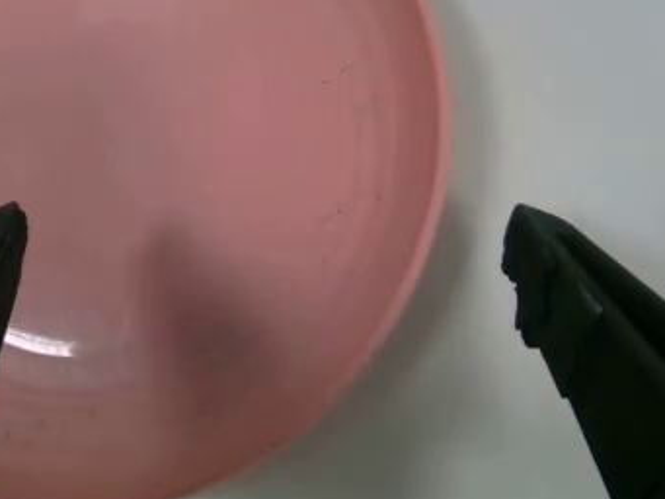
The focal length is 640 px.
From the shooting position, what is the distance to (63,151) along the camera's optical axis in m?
0.149

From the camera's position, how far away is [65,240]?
145 mm

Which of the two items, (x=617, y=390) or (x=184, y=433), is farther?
(x=184, y=433)

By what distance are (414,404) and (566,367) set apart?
35 millimetres

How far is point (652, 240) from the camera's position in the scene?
14.3 cm

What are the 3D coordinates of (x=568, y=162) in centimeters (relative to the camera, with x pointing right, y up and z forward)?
(4.9, 1.9, 14.6)

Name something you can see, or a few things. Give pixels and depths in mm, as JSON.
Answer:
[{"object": "plate", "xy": [151, 84], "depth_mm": 151}]

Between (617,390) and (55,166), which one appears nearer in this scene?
(617,390)

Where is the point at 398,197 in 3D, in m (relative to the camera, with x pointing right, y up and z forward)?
(0.012, 0.010, 0.130)

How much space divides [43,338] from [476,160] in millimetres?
106

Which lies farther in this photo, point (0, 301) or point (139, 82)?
point (139, 82)

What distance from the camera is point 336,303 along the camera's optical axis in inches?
5.26

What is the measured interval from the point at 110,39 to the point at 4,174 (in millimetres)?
43

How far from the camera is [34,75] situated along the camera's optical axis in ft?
0.498

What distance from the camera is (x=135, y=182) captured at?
0.148 m

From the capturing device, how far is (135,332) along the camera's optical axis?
14.1cm

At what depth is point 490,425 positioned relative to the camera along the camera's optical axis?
0.442ft
